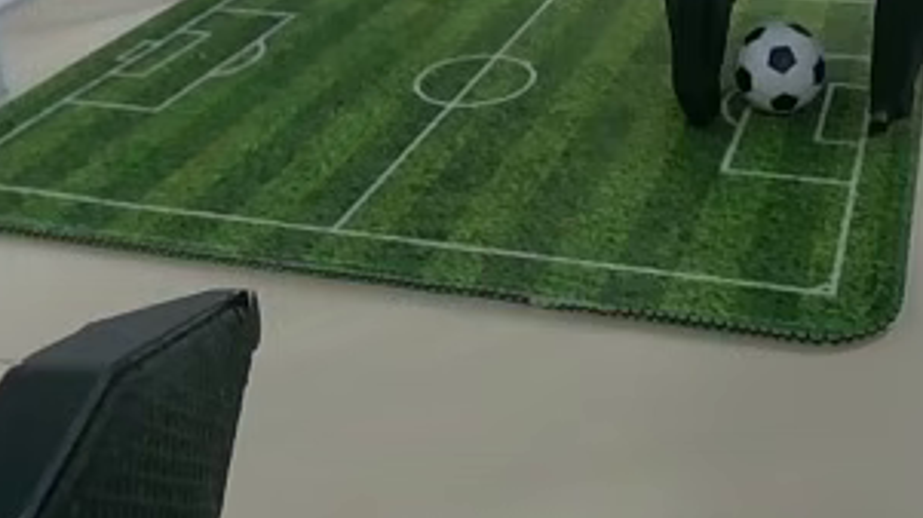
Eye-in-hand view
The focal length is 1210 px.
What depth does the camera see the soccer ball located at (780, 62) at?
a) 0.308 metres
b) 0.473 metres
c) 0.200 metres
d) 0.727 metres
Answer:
a
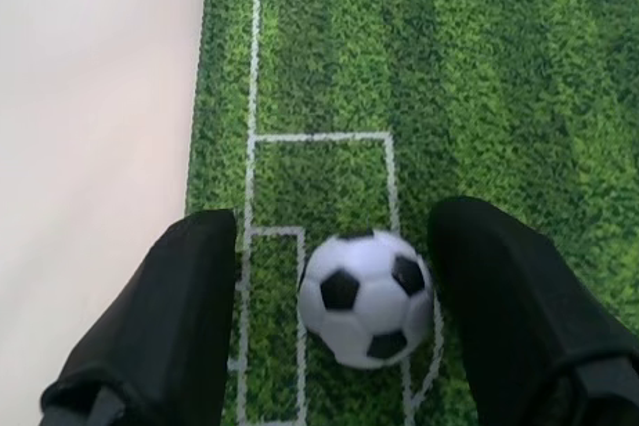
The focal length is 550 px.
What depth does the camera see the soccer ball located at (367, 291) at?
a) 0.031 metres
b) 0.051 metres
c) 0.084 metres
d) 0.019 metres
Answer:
c
